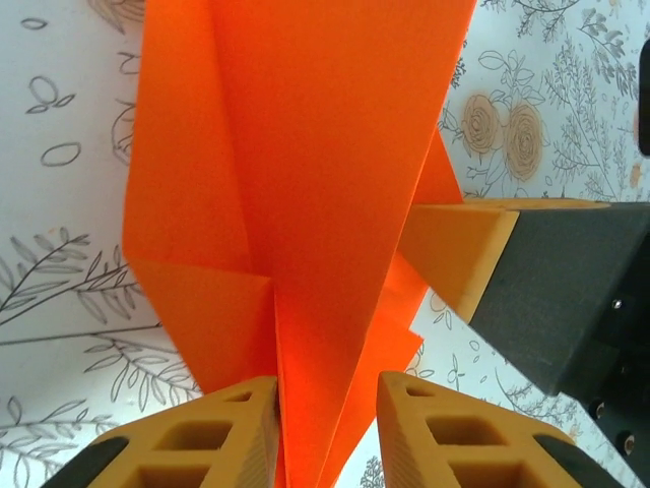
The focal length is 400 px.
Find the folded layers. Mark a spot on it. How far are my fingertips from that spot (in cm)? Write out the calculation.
Where the fingertips would meet: pixel (328, 393), depth ≈ 9.3 cm
Folded layers: pixel (315, 203), depth ≈ 9.3 cm
Forward = object depth - fingertip depth = 9.3 - 9.3 = 0.0 cm
Right of the fingertips ≈ -0.3 cm
Down from the fingertips ≈ -4.4 cm
Total distance = sqrt(forward^2 + right^2 + down^2) = sqrt(0.0^2 + (-0.3)^2 + (-4.4)^2) = 4.4 cm
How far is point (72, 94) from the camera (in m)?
0.091
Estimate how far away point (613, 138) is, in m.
0.280
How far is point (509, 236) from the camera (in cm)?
11.3
